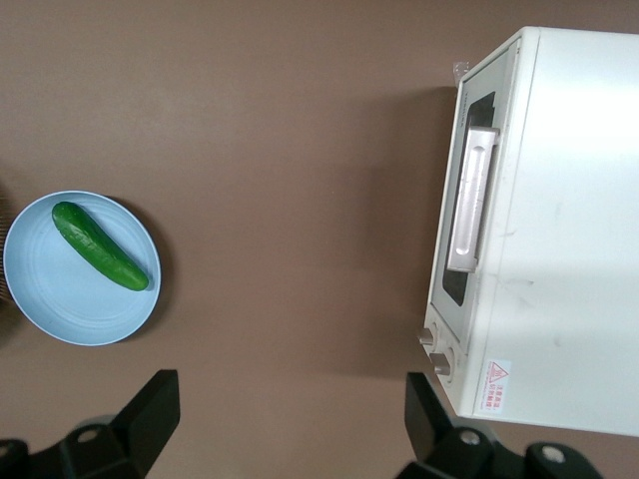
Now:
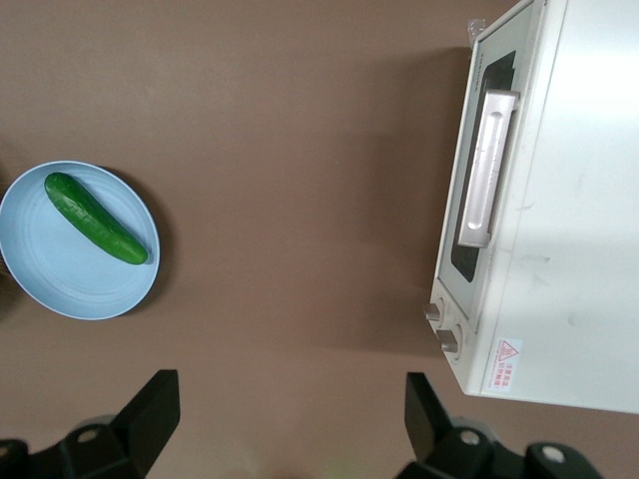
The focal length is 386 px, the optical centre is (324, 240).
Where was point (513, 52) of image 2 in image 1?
[493, 92]
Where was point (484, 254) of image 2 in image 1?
[472, 279]
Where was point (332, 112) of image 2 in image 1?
[328, 145]
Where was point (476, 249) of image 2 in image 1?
[465, 274]
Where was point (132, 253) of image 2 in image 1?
[134, 280]
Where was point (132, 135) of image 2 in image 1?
[137, 166]
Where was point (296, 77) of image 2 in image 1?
[294, 113]
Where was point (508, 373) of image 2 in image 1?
[499, 395]
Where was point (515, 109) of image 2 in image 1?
[496, 144]
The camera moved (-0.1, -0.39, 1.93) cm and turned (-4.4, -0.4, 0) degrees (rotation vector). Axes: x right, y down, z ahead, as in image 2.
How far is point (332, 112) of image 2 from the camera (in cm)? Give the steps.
Match in image 1: (328, 145)
Lens distortion: small
Without the rotation = (328, 145) rotated by (4.4, 0.4, 0) degrees = (331, 113)
Shift in x = 331 − 332 = -1 px, too small to triangulate
Depth by eye ≈ 49.9 cm
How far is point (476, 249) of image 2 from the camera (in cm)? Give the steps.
Match in image 1: (465, 274)
Lens distortion: small
Without the rotation = (465, 274) rotated by (4.4, 0.4, 0) degrees = (468, 244)
Shift in x = 468 − 476 = -8 px, too small to triangulate
Depth by eye ≈ 37.2 cm
